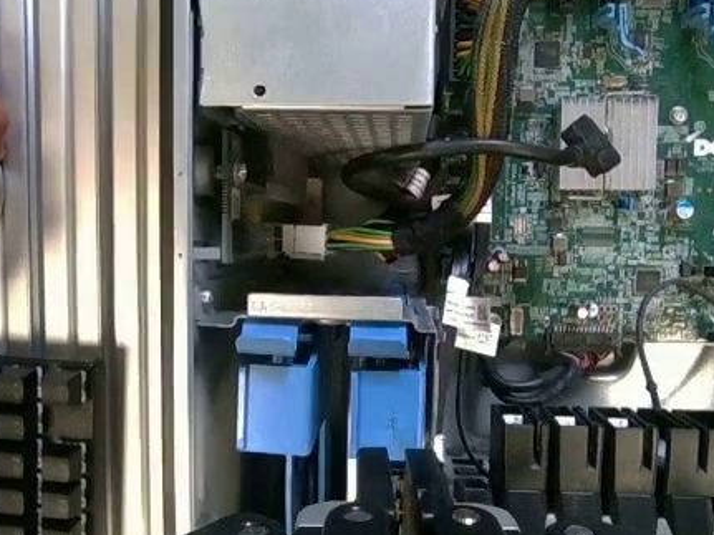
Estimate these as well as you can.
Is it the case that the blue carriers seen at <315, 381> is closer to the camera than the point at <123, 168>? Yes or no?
Yes
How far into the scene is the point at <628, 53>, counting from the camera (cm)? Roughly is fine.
31
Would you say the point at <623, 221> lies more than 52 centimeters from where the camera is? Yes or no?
No
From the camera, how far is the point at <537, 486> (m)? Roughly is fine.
0.25
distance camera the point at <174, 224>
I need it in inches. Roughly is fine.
7
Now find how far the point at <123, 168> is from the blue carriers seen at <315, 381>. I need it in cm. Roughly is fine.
21
